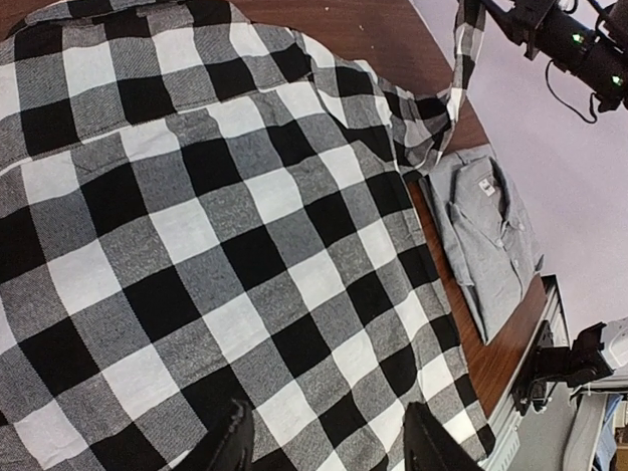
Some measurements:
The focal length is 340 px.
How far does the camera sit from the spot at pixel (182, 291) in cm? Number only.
21.6
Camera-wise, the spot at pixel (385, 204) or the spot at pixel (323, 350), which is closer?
spot at pixel (323, 350)
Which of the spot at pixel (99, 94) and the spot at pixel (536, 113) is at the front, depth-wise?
spot at pixel (99, 94)
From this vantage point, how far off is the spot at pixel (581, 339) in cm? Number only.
39.6
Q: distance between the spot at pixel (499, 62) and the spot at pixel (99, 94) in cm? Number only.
62.8
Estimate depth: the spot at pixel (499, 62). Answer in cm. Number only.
50.9
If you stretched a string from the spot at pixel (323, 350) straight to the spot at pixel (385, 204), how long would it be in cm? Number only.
15.1
